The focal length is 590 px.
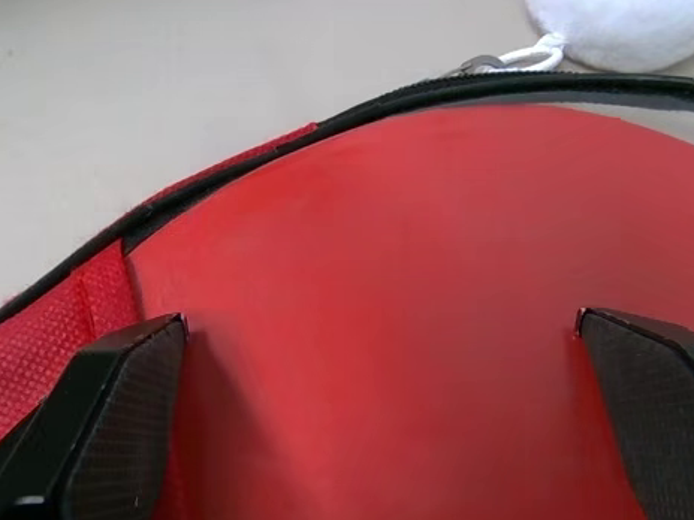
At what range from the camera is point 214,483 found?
8.7 cm

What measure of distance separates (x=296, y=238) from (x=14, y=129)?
0.365 feet

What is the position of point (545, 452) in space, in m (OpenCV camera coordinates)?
(0.030, 0.029, 0.090)

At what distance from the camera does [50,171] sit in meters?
0.161

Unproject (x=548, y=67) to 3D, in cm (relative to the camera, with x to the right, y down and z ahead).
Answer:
(5.8, -5.6, 17.5)

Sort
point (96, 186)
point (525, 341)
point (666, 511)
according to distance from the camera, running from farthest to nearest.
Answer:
1. point (96, 186)
2. point (525, 341)
3. point (666, 511)

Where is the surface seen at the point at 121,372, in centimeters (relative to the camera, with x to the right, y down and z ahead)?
(-2.7, 1.4, 7.1)

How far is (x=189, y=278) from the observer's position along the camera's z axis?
0.353ft

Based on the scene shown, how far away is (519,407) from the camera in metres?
0.094

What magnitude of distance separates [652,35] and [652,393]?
12.8 cm

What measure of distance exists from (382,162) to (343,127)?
17mm

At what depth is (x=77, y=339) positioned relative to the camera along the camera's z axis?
102 mm

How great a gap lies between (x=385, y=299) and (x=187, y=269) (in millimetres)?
37

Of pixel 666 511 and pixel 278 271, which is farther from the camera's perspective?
pixel 278 271

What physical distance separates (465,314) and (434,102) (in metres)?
0.068

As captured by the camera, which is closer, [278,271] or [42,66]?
[278,271]

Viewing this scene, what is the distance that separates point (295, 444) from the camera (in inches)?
3.58

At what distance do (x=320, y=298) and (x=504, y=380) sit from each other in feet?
0.111

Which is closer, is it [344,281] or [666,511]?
[666,511]

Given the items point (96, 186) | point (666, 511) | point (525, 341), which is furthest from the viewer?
point (96, 186)

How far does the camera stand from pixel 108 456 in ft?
0.212

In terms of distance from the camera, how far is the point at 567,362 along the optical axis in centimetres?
9.9

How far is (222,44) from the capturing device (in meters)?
0.193
